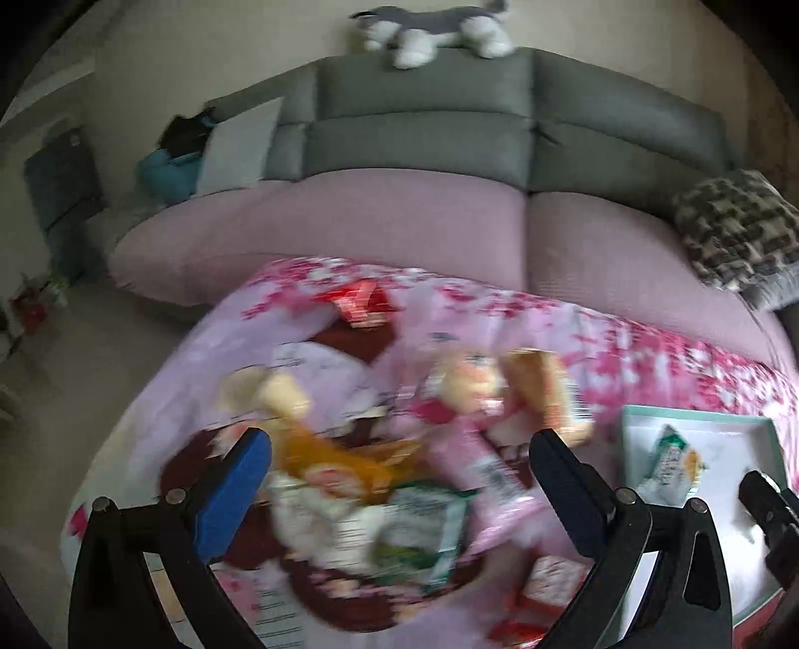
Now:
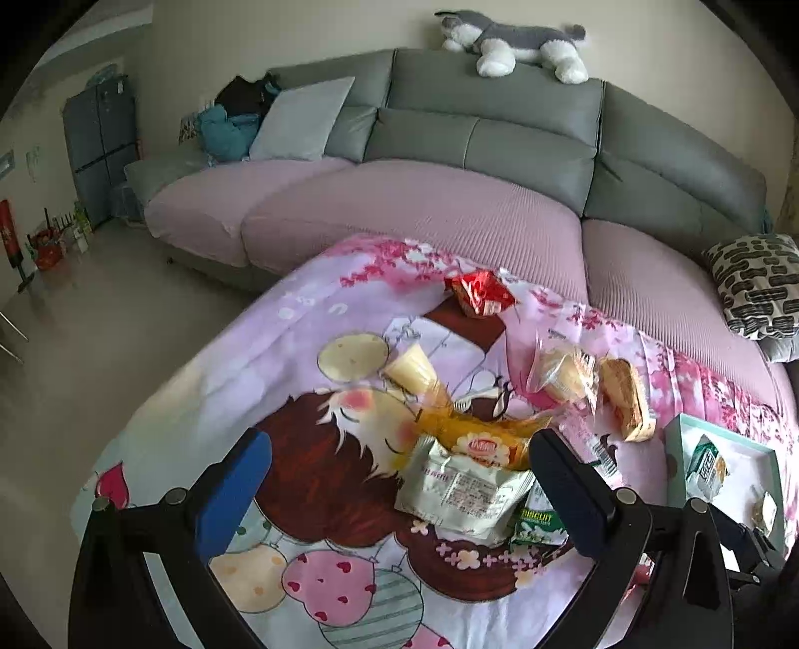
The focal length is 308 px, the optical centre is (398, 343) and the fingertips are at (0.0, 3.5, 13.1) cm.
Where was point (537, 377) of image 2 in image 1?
[421, 389]
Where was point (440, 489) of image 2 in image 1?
[295, 520]
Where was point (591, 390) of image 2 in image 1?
[491, 396]
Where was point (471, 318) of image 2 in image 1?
[360, 332]
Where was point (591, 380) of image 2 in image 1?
[489, 385]
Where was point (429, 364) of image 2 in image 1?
[297, 392]
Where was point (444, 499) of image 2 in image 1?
[300, 529]
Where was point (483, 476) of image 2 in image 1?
[325, 509]
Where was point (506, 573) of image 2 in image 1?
[382, 606]
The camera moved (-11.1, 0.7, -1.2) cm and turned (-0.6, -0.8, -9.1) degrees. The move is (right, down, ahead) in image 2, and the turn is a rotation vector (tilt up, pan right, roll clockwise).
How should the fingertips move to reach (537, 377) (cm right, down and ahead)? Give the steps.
In image 1: (421, 389)
Lens distortion: too large to triangulate
Depth by eye ≈ 24.9 cm
Right of the camera ≈ 12.2 cm
Down from the camera ≈ 2.9 cm
Offset = (right, down, depth) − fingertips = (12.2, 2.9, 24.9) − (0.0, 3.5, 13.1) = (12.2, -0.6, 11.8) cm
Between the fingers? no
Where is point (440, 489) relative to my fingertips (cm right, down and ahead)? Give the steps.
In image 1: (295, 520)
Lens distortion: too large to triangulate
Depth by eye ≈ 18.3 cm
Right of the camera ≈ 2.8 cm
Down from the camera ≈ 9.5 cm
Offset = (right, down, depth) − fingertips = (2.8, 9.5, 18.3) − (0.0, 3.5, 13.1) = (2.8, 6.0, 5.2) cm
Between the fingers? no
